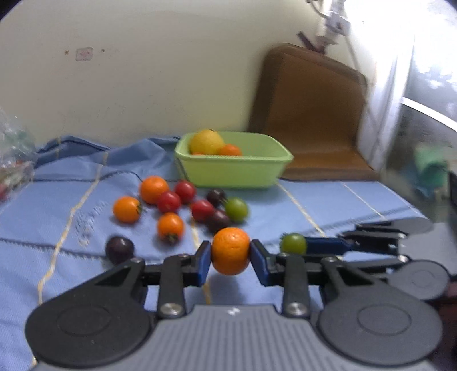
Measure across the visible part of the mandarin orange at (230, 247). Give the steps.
Physical size ≈ 3.5 cm
Edge pixels: (229, 275), (231, 227)
Size in pixels = √((231 − 229)² + (275 − 227)²) = 48 px
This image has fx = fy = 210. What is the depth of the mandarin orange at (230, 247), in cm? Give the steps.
Distance = focal length × physical size / size in pixels = 210 × 3.5 / 48 = 15.3 cm
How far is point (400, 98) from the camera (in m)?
0.444
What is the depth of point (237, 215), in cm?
24.2
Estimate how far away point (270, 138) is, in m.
0.407
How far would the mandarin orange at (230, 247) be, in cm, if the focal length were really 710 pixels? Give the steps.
Distance = focal length × physical size / size in pixels = 710 × 3.5 / 48 = 51.8 cm
